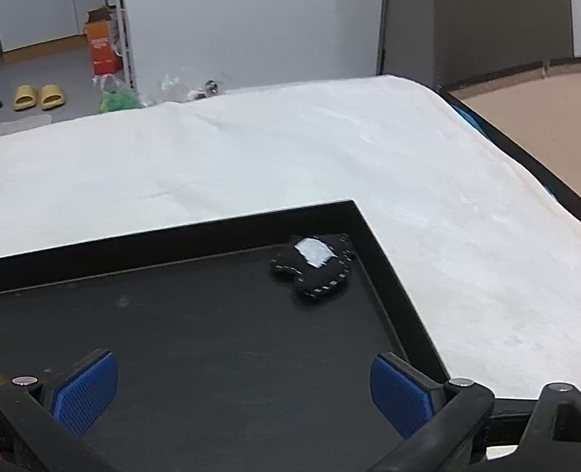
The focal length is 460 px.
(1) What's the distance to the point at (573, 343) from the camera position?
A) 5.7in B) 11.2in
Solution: B
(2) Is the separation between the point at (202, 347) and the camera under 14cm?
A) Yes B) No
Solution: B
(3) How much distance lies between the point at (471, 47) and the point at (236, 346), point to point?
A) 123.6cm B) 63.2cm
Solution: B
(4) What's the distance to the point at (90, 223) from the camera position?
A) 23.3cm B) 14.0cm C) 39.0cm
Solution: C
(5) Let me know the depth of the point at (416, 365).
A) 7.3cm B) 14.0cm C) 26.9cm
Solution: C
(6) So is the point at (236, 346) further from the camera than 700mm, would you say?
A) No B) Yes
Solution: A
